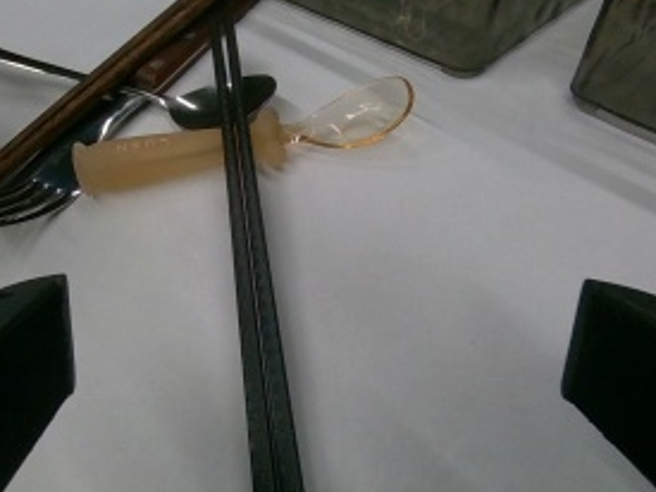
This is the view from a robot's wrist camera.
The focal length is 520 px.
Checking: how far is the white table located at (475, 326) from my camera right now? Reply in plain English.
It's 0.152 m away.
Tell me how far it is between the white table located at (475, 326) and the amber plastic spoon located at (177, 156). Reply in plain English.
Around 0.118 m, point to point.
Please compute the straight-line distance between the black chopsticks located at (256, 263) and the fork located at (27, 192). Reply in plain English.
Just about 0.101 m.
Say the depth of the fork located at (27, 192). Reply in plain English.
Approximately 0.190 m.
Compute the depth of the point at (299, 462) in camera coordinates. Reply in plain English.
Its depth is about 0.128 m.
